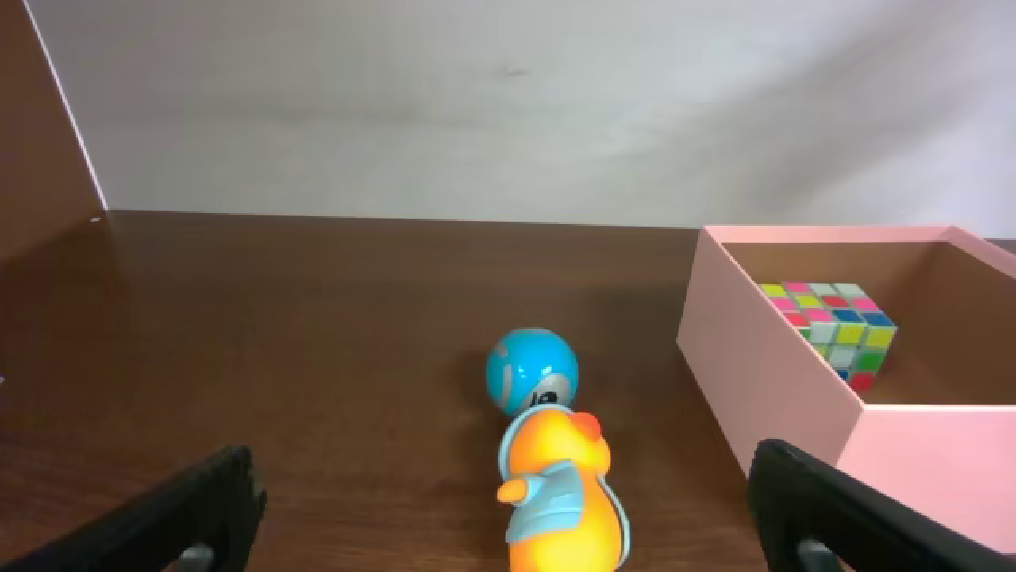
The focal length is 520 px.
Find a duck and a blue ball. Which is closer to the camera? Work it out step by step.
Duck: pixel (569, 529), depth: about 22.1 cm
Blue ball: pixel (531, 363), depth: about 31.4 cm
Compare the depths: 22.1 < 31.4
Closer: duck
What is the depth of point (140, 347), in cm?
41.2
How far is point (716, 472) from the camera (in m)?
0.31
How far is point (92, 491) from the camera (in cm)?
29.2
